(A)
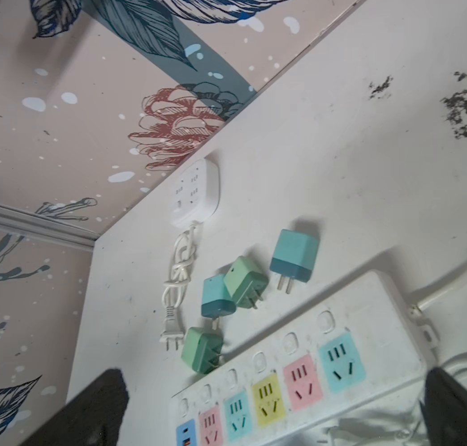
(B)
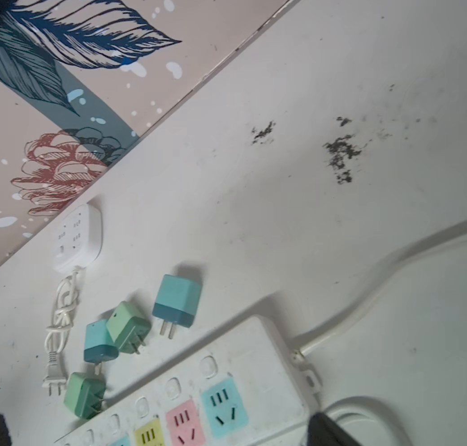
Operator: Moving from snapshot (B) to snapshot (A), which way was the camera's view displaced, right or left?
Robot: Left
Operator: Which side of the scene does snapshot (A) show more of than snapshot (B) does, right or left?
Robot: Left
